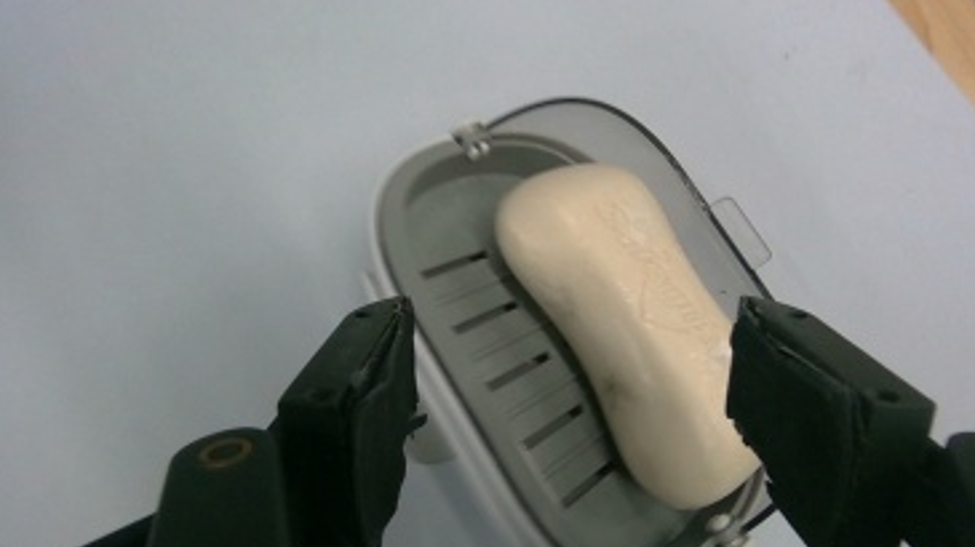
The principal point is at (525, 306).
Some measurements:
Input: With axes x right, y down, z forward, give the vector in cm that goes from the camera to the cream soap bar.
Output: (2.5, 0.4, 13.9)
